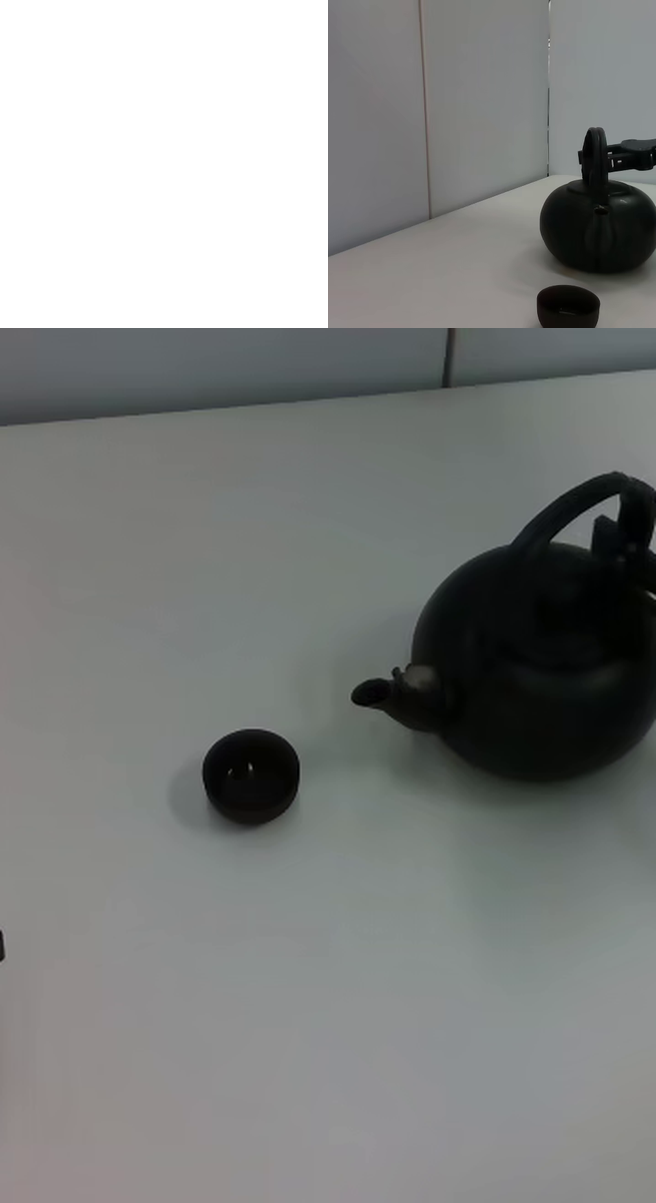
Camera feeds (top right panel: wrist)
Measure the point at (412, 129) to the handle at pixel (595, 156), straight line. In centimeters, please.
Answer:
About 30.4 cm
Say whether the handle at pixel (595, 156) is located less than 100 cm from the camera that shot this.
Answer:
Yes
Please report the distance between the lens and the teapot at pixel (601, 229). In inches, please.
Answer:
About 16.6 in
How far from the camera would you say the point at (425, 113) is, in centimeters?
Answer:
About 65.1 cm
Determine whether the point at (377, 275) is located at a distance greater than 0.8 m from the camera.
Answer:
No
